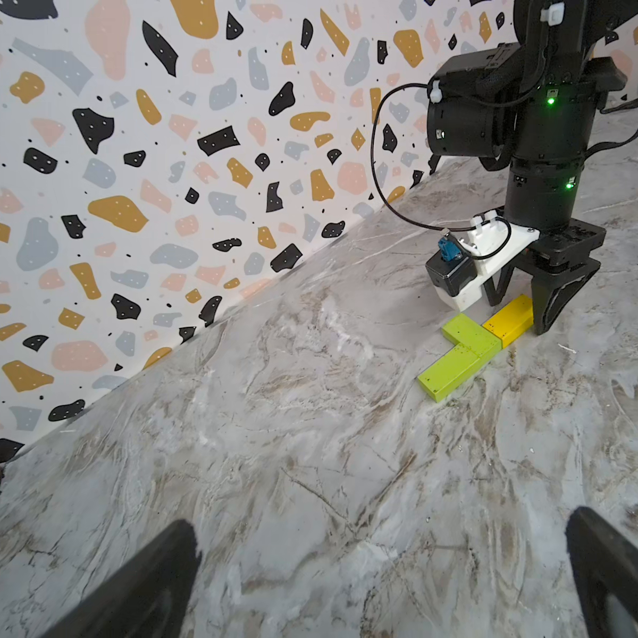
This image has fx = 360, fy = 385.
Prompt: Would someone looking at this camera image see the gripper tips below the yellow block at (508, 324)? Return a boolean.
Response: True.

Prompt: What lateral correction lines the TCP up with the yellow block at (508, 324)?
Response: Right 14.7 centimetres.

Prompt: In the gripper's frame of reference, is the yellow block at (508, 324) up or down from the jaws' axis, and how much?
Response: Down 7.6 centimetres.

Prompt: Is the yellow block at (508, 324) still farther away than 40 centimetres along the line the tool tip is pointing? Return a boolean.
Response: False

